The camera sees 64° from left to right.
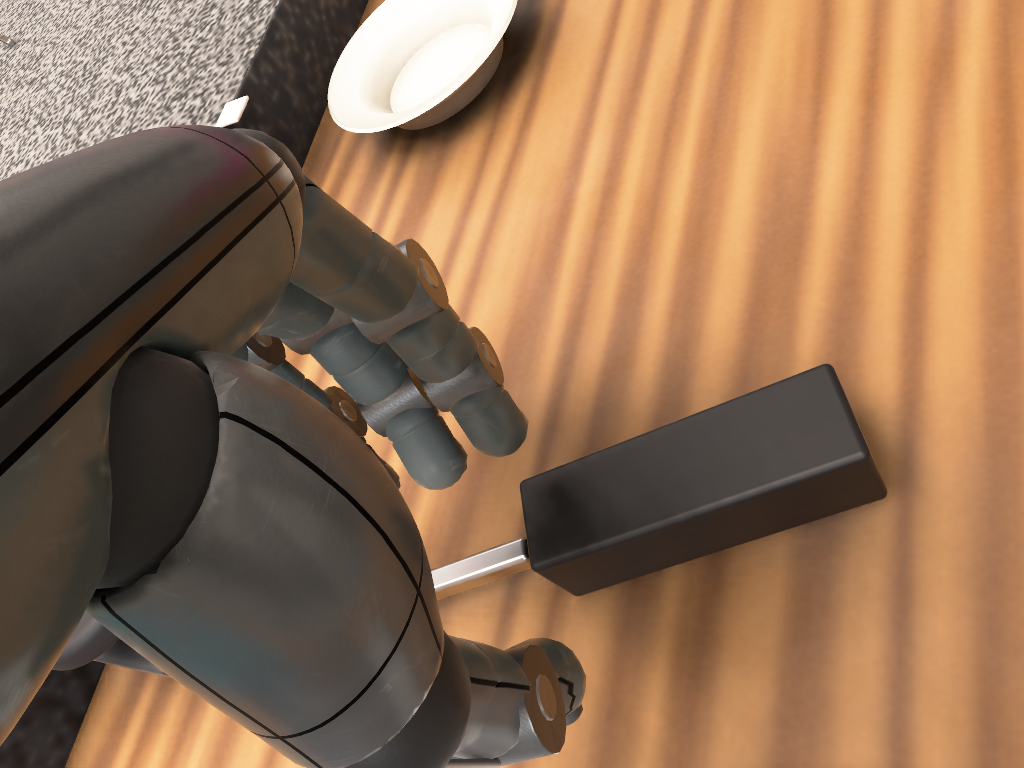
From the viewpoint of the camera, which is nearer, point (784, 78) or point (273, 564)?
point (273, 564)

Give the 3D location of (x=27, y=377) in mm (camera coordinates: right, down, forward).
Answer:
(-42, -1, 71)

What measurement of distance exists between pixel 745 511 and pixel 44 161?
48.6 centimetres

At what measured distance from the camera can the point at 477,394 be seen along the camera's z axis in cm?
20.8

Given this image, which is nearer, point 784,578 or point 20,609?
point 20,609

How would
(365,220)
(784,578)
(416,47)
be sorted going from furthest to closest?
1. (416,47)
2. (365,220)
3. (784,578)

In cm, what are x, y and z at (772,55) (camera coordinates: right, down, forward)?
(9.5, -12.0, 29.9)

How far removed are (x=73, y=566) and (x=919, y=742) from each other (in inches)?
7.04

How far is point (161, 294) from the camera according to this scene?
91 mm

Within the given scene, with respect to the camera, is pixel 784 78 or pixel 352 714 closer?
pixel 352 714

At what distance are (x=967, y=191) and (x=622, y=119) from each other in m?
0.135

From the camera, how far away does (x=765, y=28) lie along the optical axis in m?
0.308

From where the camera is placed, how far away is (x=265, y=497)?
0.087 m

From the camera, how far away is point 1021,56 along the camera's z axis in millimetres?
246

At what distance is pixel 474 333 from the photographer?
0.208 m

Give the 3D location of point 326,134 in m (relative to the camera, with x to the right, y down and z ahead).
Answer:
(-0.100, -0.135, 0.441)

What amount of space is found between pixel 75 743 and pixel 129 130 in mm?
314

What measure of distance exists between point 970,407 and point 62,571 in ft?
0.678

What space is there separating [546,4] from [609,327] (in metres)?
0.198

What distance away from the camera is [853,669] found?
7.58 inches

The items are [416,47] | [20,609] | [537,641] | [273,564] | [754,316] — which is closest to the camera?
[20,609]

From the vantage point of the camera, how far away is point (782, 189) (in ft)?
0.882

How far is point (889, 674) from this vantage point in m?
0.188
